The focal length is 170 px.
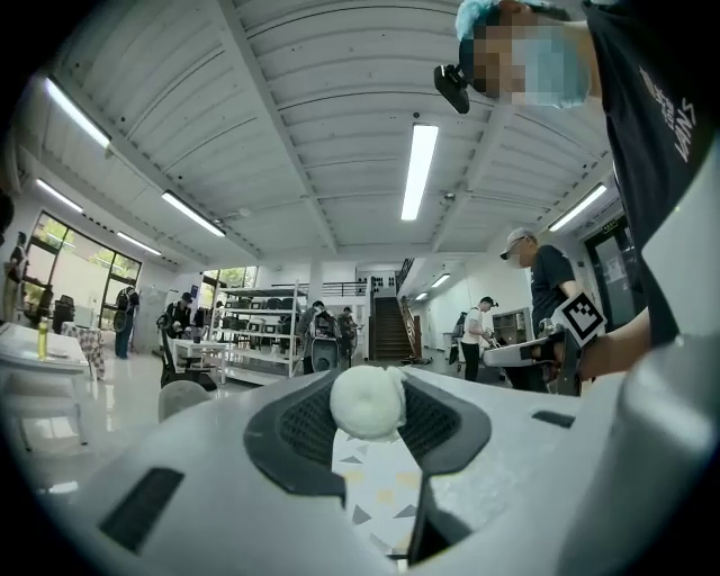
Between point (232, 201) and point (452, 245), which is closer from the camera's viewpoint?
point (232, 201)

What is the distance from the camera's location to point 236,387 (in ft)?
7.743

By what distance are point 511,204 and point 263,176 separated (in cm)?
369.4

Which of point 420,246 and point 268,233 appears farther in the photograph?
point 420,246

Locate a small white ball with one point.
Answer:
(368, 402)

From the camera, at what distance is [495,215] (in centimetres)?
241.1

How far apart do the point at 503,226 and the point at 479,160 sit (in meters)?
1.971

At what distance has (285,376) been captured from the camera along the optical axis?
2991mm

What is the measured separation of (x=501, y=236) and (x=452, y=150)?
7.597ft

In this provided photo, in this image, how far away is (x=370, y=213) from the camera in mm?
2625

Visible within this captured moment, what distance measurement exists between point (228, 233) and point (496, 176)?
451.7cm

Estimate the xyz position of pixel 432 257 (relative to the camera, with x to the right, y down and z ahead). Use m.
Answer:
(1.569, -0.669, 3.601)

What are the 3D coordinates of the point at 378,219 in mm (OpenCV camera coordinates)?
(285, -1156, 2806)

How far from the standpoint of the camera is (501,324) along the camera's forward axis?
9.151ft

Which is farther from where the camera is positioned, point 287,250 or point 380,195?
point 287,250

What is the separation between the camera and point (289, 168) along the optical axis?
1.539 m

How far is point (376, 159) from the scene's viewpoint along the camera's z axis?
5.489ft

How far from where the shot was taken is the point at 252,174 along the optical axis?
1730 mm
